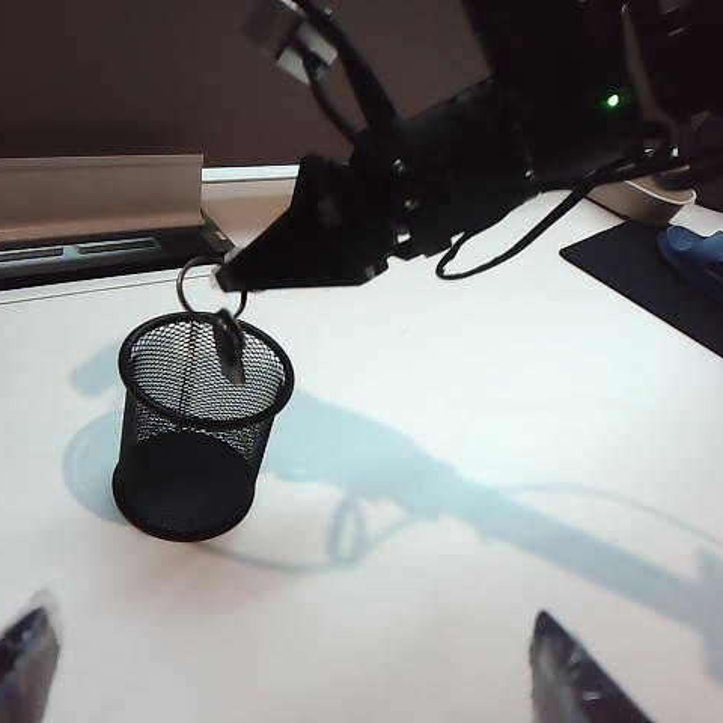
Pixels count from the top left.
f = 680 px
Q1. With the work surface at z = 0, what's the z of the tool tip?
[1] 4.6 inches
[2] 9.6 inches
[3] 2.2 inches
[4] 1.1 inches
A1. [2]

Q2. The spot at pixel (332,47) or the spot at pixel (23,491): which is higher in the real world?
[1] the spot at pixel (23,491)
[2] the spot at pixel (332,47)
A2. [2]

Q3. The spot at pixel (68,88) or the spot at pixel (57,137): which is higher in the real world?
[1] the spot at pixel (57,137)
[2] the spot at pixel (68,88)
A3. [2]

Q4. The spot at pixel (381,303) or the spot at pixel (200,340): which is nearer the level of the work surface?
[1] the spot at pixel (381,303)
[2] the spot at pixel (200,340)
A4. [1]

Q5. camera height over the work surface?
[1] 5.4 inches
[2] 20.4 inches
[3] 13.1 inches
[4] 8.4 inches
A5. [3]

